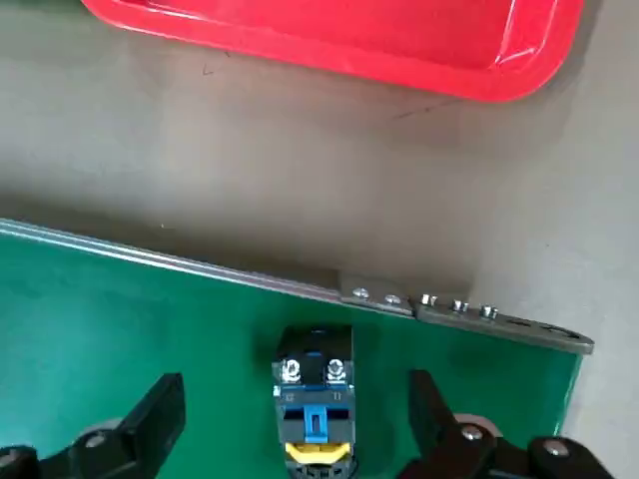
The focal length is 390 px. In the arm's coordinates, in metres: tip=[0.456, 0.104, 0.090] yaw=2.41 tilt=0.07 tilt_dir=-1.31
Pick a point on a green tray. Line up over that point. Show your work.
Green tray: pixel (101, 316)
Spot straight below the gripper: (299, 376)
Error right in the image ≈ -0.097 m
Error up in the image ≈ 0.018 m
Image right, in the arm's axes = (cos(yaw), sin(yaw)) = (cos(2.41), sin(2.41)) = (-0.744, 0.668)
Image up, in the arm's axes = (-sin(yaw), cos(yaw)) = (-0.668, -0.744)
Move = error right * image right + error up * image up = -0.097 * (-0.744, 0.668) + 0.018 * (-0.668, -0.744) = (0.060, -0.078) m
Target = tip + move = (0.456, 0.104) + (0.060, -0.078) = (0.516, 0.026) m
Distance to move = sqrt(0.060^2 + (-0.078)^2) = 0.098 m
Already lined up (within 0.02 m)? 0.098 >= 0.02, so no
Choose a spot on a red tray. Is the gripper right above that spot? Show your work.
Red tray: pixel (489, 50)
Spot straight below the gripper: (299, 376)
Error right in the image ≈ 0.103 m
Error up in the image ≈ 0.157 m
Image right, in the arm's axes = (cos(yaw), sin(yaw)) = (cos(2.41), sin(2.41)) = (-0.744, 0.668)
Image up, in the arm's axes = (-sin(yaw), cos(yaw)) = (-0.668, -0.744)
Move = error right * image right + error up * image up = 0.103 * (-0.744, 0.668) + 0.157 * (-0.668, -0.744) = (-0.182, -0.048) m
Target = tip + move = (0.456, 0.104) + (-0.182, -0.048) = (0.274, 0.056) m
Distance to move = sqrt((-0.182)^2 + (-0.048)^2) = 0.188 m
Lined up (within 0.02 m)? 0.188 >= 0.02, so no
